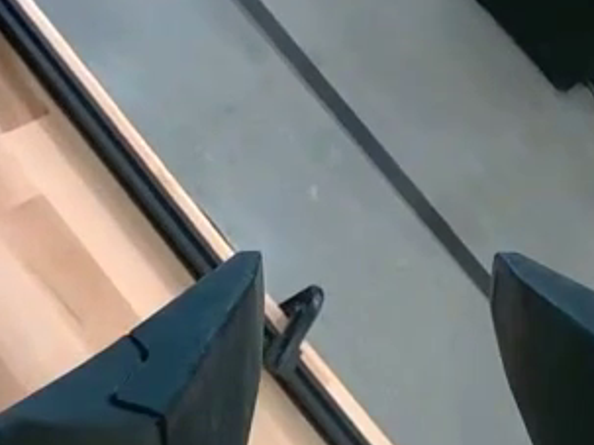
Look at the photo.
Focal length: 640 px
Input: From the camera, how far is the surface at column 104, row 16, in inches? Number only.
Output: 63.6
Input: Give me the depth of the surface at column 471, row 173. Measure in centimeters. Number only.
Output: 205.0
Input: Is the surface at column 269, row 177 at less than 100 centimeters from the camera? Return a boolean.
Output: false
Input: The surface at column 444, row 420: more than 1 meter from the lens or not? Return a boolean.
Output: true
